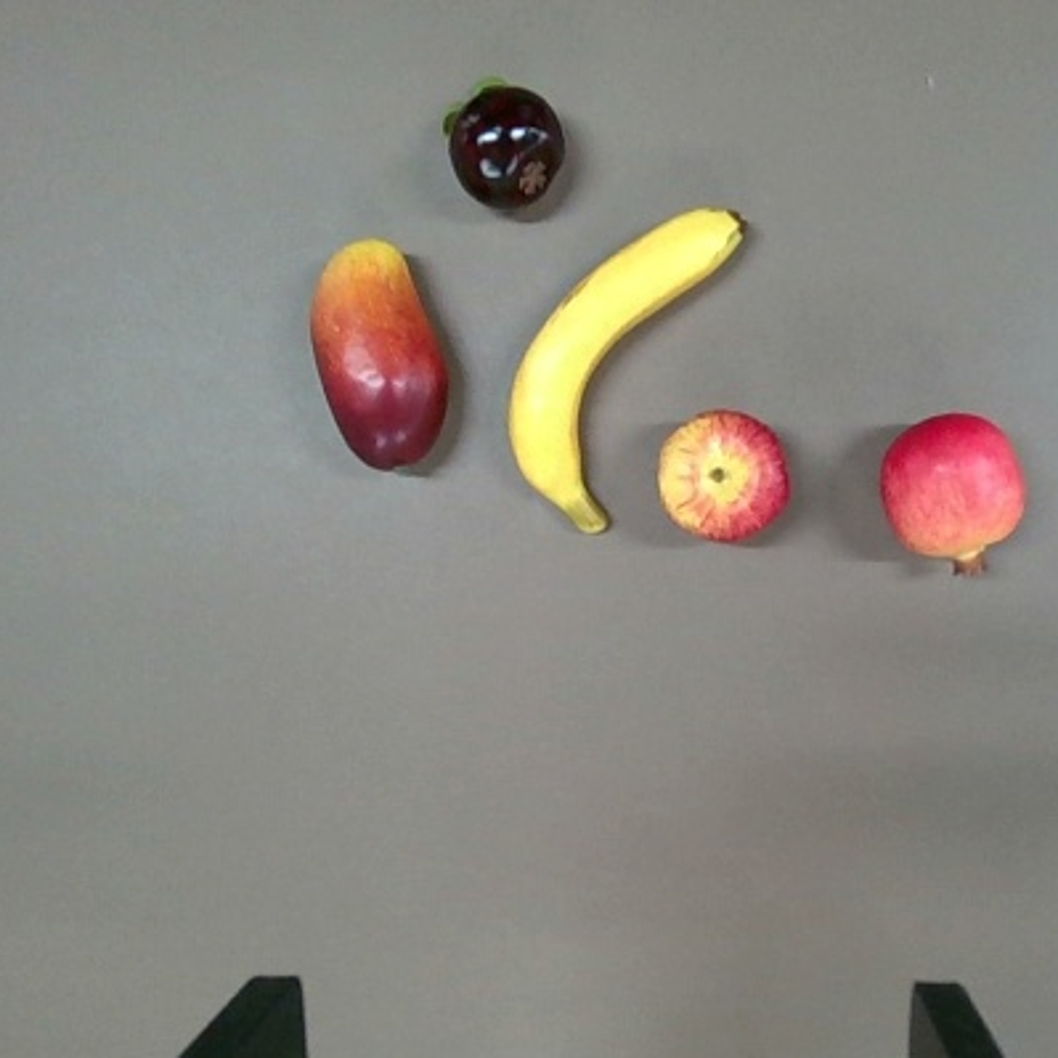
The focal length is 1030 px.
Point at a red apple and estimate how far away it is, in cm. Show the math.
Pixel: (725, 489)
Endpoints: (709, 411), (735, 539)
Size in the image = √((735 - 709)² + (539 - 411)²) = 131 px
Actual size ≈ 6.8 cm
Distance from the camera = focal length × actual size / size in the image = 1030 × 6.8 / 131 = 53.5 cm
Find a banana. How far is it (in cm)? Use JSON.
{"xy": [672, 258], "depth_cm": 54.9}
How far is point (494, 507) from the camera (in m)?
0.604
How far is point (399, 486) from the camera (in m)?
0.603
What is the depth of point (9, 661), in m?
0.619
